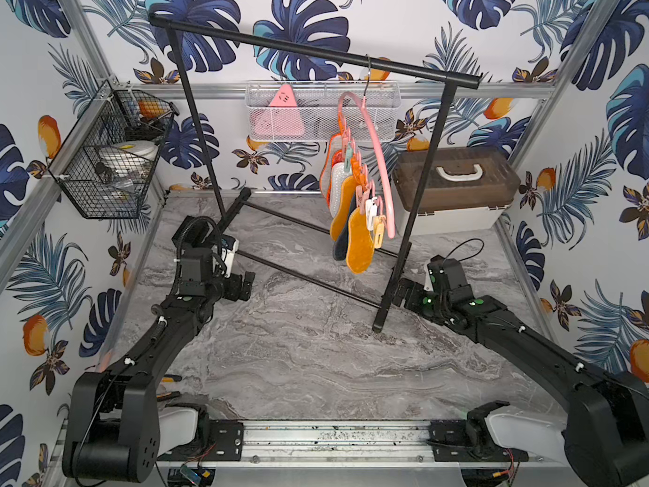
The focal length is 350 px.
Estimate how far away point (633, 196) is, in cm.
72.7
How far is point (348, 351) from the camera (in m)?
0.890
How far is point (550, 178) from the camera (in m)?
0.993
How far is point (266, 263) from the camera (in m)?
1.046
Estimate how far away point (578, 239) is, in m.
0.880
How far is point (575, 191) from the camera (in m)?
0.895
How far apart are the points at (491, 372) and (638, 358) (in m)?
0.281
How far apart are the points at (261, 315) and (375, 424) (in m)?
0.385
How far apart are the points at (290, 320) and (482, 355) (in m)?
0.498
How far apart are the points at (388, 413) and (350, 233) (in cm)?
42.9
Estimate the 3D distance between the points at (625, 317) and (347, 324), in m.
0.606
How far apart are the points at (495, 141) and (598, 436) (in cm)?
90.9
